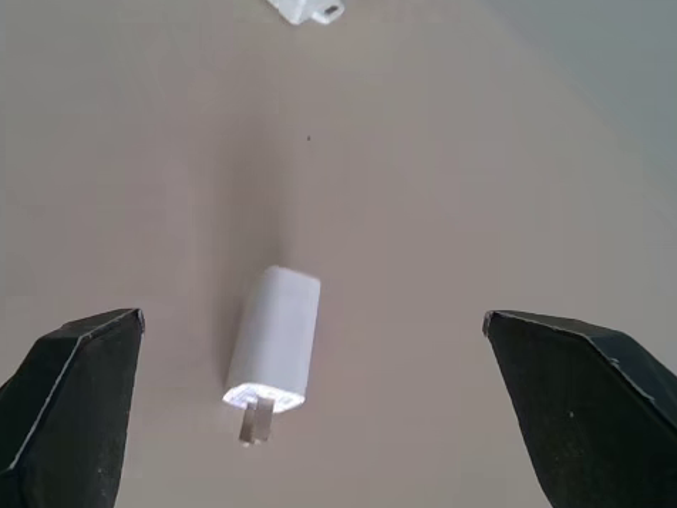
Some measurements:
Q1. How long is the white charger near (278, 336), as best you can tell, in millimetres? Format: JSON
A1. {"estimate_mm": 66}

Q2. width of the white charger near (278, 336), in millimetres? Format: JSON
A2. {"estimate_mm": 30}

